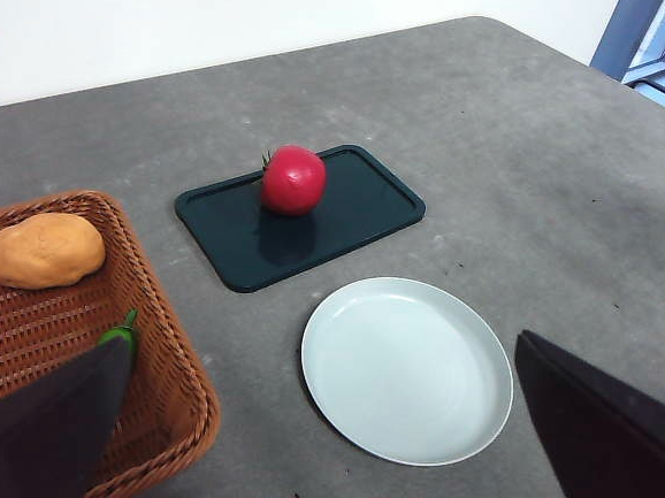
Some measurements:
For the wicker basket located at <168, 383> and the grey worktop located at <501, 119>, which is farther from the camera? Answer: the grey worktop
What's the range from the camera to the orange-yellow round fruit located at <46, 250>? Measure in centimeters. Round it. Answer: roughly 44 cm
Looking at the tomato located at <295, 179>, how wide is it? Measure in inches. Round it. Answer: roughly 3 in
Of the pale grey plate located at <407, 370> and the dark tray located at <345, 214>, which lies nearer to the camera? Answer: the pale grey plate
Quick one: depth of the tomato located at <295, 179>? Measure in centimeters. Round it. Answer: roughly 57 cm
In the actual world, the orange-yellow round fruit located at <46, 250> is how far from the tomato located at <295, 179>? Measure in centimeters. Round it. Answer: roughly 25 cm
